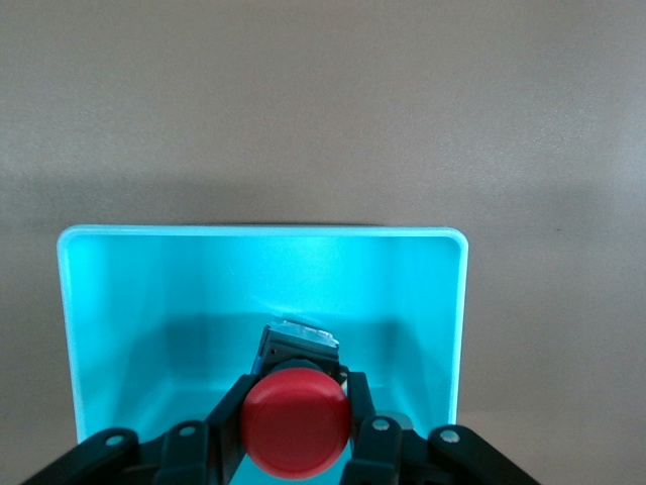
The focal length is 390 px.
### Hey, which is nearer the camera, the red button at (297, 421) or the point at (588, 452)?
The red button at (297, 421).

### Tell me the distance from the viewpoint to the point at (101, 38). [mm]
185 mm.

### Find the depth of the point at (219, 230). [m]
0.137 m.

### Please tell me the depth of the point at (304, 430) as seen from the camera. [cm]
12.8 cm.

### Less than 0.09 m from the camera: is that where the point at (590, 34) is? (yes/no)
No.

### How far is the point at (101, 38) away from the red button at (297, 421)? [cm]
19.4 cm.

